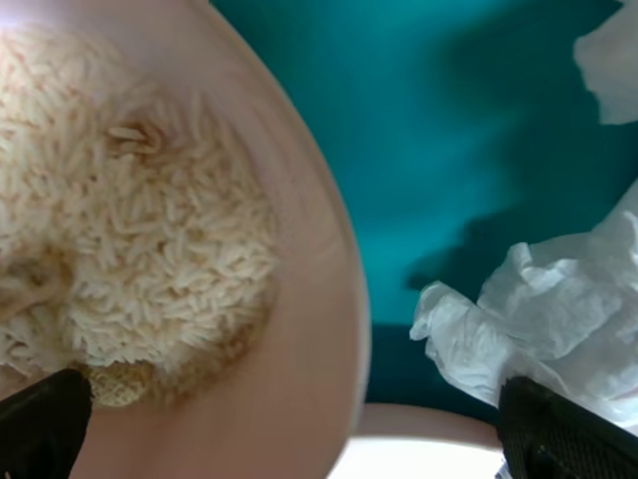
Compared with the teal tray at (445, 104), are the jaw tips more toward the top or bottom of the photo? bottom
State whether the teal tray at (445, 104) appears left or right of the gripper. right
